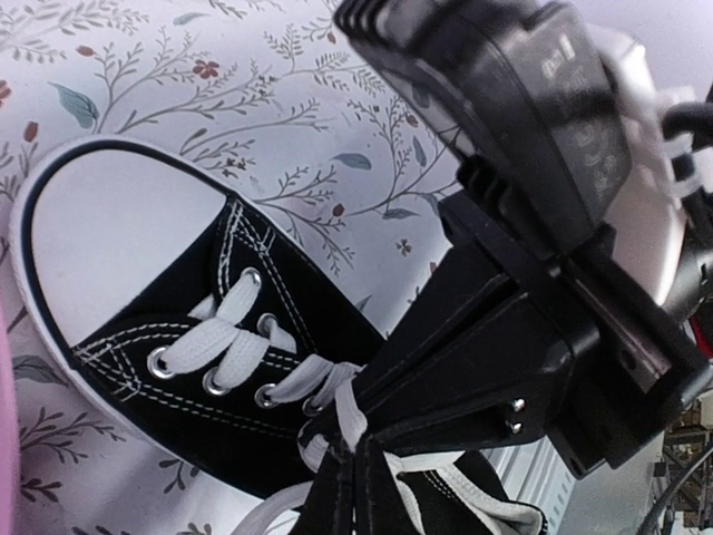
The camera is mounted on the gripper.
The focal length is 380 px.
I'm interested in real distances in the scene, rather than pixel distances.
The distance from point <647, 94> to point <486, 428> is 10.7 cm.
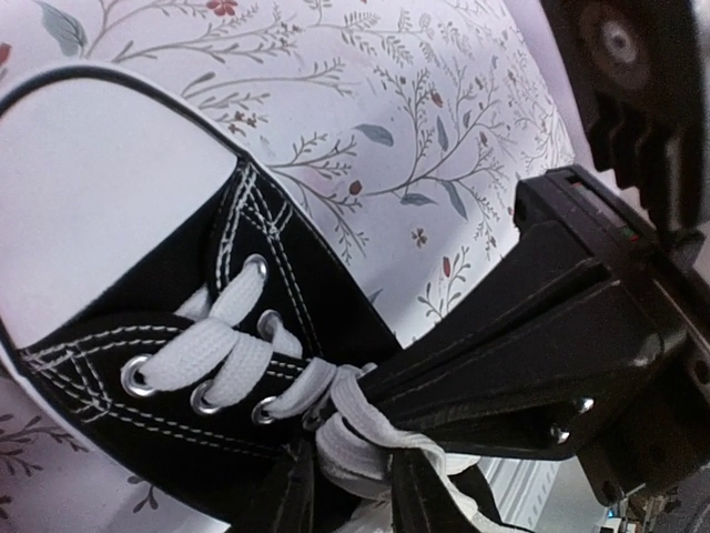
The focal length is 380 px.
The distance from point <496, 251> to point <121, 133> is 22.7 cm.
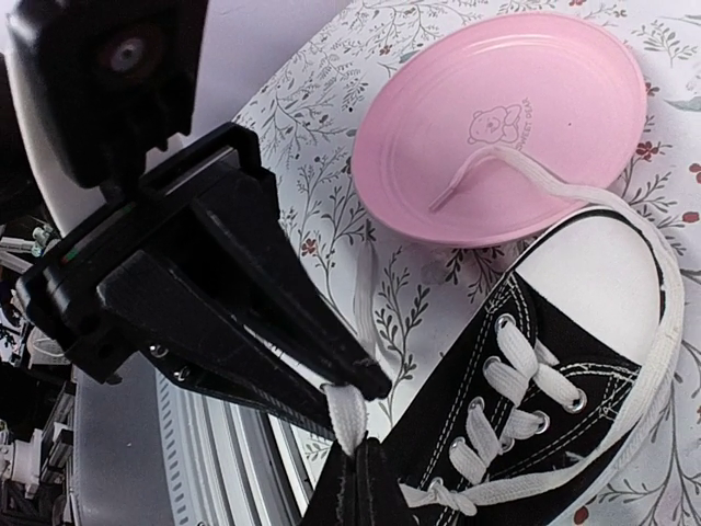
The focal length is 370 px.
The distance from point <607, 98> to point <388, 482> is 22.7 cm.
